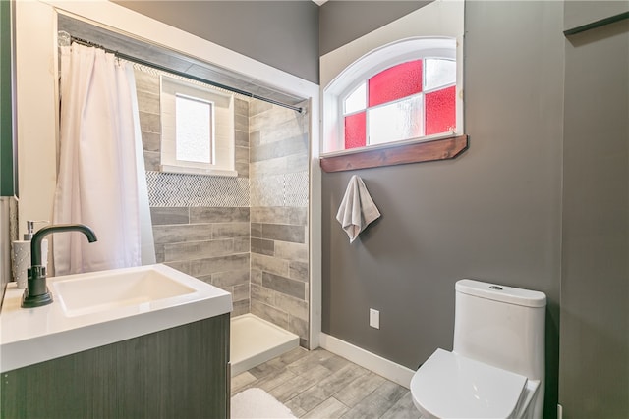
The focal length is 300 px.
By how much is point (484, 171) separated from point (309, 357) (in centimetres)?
180

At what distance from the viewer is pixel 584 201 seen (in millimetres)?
1234

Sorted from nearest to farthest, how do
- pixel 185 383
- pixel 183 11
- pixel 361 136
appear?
pixel 185 383 → pixel 183 11 → pixel 361 136

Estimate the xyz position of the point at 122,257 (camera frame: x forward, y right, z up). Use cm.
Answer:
(154, -101, -25)

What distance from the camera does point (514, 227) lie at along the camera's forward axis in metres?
1.50

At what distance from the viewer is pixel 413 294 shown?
1.88m

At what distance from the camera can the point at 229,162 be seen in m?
2.94

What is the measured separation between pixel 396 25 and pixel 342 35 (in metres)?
0.48

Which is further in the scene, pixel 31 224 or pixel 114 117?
pixel 114 117

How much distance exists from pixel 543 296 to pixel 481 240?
14.8 inches

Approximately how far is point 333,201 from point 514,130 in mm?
1251

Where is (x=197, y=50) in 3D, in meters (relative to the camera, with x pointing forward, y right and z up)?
(1.72, -0.68, 0.93)

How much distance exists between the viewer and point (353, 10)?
85.8 inches

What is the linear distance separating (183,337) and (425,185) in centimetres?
151

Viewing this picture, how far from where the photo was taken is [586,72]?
123 centimetres

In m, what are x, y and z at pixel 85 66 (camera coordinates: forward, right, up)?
(1.43, -1.11, 0.70)

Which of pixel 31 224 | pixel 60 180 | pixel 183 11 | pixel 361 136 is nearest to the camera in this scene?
pixel 31 224

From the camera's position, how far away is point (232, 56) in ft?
6.17

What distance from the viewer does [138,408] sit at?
32.3 inches

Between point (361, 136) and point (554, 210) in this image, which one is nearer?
point (554, 210)

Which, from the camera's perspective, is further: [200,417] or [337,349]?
[337,349]

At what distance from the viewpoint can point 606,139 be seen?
1.19 m

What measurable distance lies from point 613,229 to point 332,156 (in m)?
1.62
